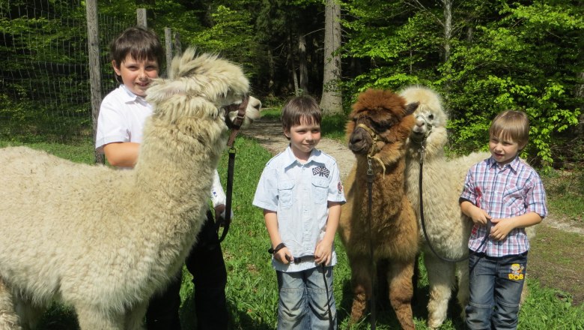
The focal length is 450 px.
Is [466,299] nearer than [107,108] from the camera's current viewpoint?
No

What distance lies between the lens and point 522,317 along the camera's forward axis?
149 inches

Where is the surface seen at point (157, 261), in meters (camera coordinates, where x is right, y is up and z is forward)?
(-0.69, -0.49, 2.29)

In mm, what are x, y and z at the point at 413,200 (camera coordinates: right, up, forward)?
(983, -287, 3627)

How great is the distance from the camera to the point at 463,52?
7.65 m

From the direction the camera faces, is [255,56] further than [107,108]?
Yes

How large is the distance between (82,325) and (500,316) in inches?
101

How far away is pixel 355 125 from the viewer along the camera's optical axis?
3.36 meters

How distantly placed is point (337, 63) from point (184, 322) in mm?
15617

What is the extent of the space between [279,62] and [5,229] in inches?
1241

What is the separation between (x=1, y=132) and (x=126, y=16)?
6955 mm

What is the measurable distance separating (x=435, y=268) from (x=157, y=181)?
2.52 meters

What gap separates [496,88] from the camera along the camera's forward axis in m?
8.40

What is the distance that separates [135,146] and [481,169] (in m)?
2.28

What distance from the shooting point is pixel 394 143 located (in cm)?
320

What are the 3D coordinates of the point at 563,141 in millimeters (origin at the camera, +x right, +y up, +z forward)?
(5666, 492, 9367)

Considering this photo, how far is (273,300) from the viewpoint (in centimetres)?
390

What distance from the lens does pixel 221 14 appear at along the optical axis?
1839 cm

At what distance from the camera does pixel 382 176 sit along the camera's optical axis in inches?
125

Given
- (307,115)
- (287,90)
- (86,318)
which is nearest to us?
(86,318)

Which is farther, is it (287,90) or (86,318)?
(287,90)

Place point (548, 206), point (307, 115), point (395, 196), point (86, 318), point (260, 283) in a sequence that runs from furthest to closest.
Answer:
1. point (548, 206)
2. point (260, 283)
3. point (395, 196)
4. point (307, 115)
5. point (86, 318)

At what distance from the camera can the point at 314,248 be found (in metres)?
2.71
